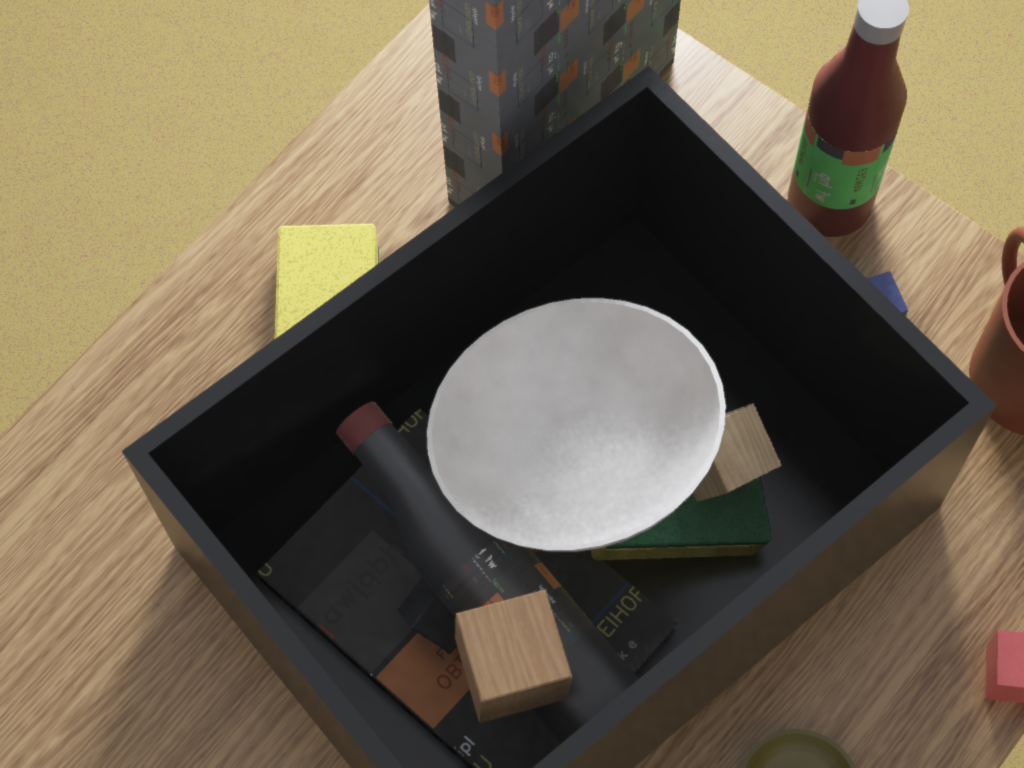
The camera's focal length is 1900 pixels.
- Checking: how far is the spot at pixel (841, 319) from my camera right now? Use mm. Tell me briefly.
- Close to 1154 mm.
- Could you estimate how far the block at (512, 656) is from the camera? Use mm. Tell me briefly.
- Depth: 1030 mm.
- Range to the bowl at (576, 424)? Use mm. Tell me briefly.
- Somewhere near 1158 mm.
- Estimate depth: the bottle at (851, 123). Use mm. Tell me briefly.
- Its depth is about 1189 mm.
